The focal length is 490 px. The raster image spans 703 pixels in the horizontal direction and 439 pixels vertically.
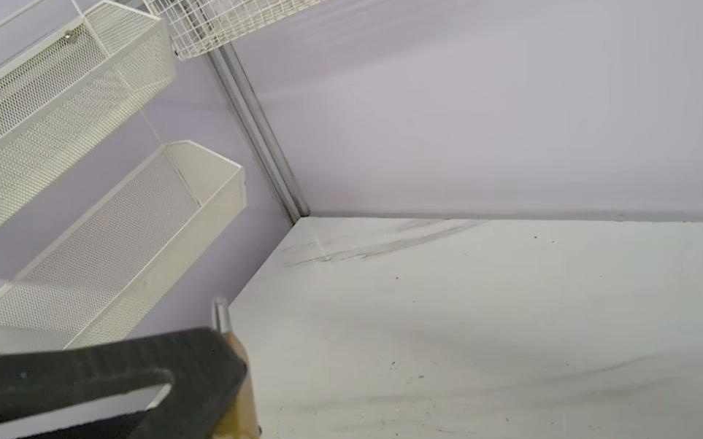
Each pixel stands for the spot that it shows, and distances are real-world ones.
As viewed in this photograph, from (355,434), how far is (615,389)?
0.21 m

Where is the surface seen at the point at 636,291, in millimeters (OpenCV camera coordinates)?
(241, 63, 485)

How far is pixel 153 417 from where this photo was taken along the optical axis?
3.44 inches

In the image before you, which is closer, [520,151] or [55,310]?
[55,310]

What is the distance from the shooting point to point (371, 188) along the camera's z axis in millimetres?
752

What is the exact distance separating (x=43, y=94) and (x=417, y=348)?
0.49m

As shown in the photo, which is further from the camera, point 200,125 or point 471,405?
point 200,125

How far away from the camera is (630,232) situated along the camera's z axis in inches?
21.35

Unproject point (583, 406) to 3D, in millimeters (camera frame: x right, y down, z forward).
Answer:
(175, 139, 415)

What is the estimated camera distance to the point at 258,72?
0.74m

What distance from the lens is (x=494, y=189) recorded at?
64.9 centimetres

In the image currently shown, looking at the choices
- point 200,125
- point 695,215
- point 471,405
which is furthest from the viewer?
point 200,125

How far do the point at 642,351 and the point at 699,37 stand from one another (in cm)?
23.6

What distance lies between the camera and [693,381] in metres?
0.41

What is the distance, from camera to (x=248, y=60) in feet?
2.42

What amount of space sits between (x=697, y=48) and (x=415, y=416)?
36.1cm

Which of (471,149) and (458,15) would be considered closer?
(458,15)

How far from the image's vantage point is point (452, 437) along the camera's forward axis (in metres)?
0.43

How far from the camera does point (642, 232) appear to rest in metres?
0.54

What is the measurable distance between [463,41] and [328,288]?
303 millimetres

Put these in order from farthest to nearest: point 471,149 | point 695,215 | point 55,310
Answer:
point 471,149 → point 695,215 → point 55,310

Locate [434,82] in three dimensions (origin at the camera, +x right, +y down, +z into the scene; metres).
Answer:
(0.086, -0.141, 0.607)

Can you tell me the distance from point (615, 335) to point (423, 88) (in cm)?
31.5
